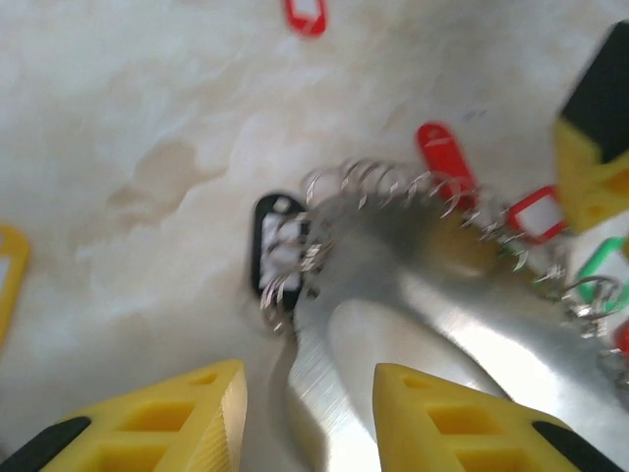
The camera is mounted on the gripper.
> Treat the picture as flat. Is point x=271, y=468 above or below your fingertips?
Below
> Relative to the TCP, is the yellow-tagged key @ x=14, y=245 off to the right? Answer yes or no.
No
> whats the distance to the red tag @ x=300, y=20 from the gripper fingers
18.2 cm
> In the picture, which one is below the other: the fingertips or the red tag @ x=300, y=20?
The fingertips
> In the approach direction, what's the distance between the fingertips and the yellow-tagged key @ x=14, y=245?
4.6 cm
